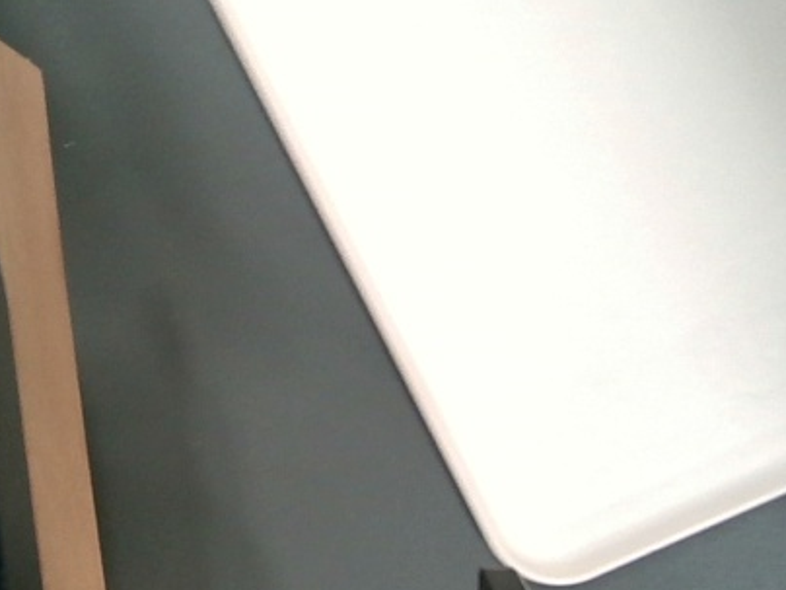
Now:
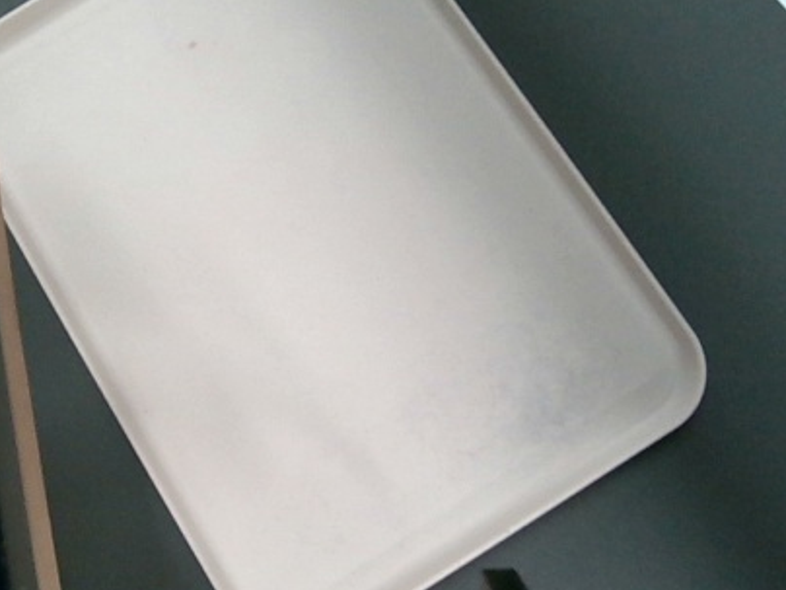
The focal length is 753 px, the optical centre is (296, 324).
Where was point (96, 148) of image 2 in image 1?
[366, 34]
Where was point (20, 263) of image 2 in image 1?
[277, 155]
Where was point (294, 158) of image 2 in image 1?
[590, 57]
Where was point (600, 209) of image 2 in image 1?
out of view
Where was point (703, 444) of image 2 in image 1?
out of view
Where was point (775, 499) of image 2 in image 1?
out of view
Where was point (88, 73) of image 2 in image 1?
out of view
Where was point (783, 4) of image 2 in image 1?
out of view
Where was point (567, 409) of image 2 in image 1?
out of view
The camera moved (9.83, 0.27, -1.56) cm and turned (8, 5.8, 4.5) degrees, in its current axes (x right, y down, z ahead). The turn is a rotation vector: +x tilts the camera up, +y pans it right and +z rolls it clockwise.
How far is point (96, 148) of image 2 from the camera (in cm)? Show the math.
In image 1: (366, 34)
Lens distortion: small
Corrected for the turn = (366, 34) rotated by (-8, -5.8, -4.5) degrees = (270, 148)
Shift in x = 270 - 96 = 174 px
Pixels from centre = 270 - 296 = -26 px
Depth = (focal length * move right - pixels from centre * move ahead) / shift = (753 * 9.83 - (-26) * (-1.56)) / 174 = (7401.99 - 40.56) / 174 = 7361.43 / 174 = 42.3 cm
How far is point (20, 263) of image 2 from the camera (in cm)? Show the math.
In image 1: (277, 155)
Lens distortion: small
Corrected for the turn = (277, 155) rotated by (-8, -5.8, -4.5) degrees = (192, 267)
Shift in x = 192 - 20 = 172 px
Pixels from centre = 192 - 296 = -104 px
Depth = (focal length * move right - pixels from centre * move ahead) / shift = (753 * 9.83 - (-104) * (-1.56)) / 172 = (7401.99 - 162.24) / 172 = 7239.75 / 172 = 42.1 cm
